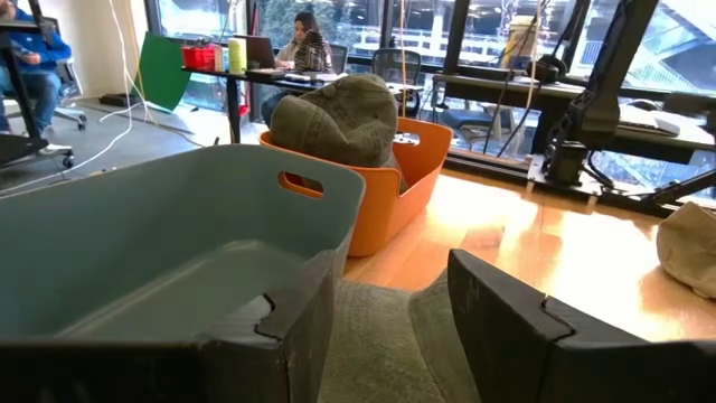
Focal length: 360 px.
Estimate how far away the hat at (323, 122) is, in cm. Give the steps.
Real size ≈ 16.3 cm
Edges: (271, 122), (396, 122)
Apparent size = 396 − 271 = 125 px
Depth = focal length × real size / apparent size = 360 × 16.3 / 125 = 46.9 cm
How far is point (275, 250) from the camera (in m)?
0.42
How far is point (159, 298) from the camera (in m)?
0.34
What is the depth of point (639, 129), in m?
0.91
